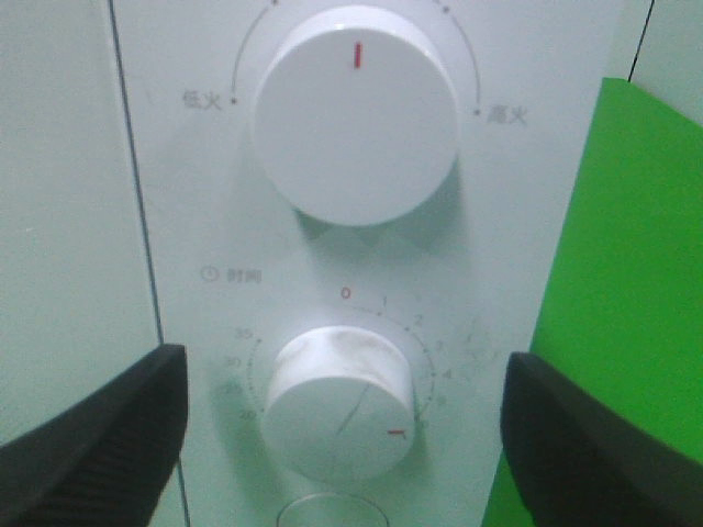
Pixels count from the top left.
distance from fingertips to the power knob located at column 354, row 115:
60 mm
